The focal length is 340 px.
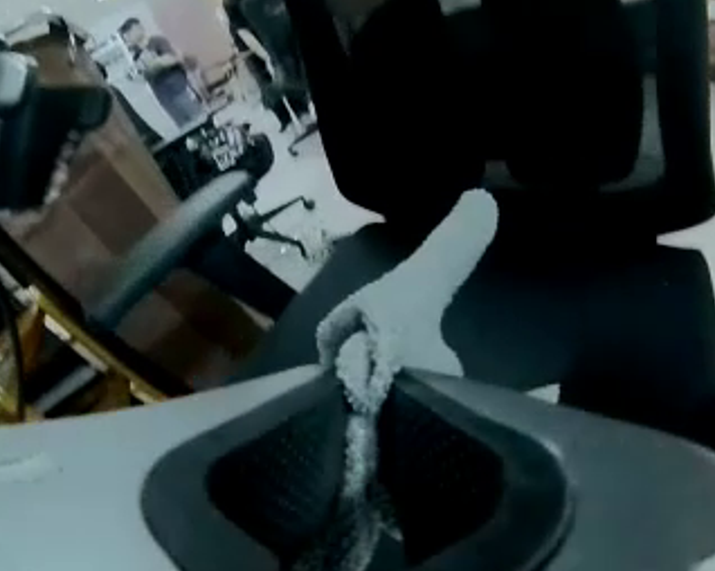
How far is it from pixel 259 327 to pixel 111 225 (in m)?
0.430

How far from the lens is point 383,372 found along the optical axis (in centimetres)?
10.7

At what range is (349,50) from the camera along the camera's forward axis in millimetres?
351

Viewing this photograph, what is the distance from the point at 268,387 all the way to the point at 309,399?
12 mm

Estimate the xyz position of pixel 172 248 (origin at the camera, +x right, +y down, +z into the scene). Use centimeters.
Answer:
(-20.8, -3.4, 35.7)

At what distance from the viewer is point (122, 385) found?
25.52 inches

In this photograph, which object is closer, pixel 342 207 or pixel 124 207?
pixel 124 207

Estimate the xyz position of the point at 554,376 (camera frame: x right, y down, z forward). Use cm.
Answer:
(17.8, 9.1, 29.3)

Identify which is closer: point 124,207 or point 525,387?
point 525,387

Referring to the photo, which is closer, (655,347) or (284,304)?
(655,347)

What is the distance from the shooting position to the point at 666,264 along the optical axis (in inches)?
11.52

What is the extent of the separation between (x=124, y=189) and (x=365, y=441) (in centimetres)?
67.1

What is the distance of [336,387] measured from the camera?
10.6cm

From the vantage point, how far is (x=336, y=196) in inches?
71.24

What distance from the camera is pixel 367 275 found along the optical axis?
48.1 centimetres

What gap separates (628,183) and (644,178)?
1.8cm

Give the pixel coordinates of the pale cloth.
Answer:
(426, 275)

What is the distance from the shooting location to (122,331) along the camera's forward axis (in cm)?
67.1
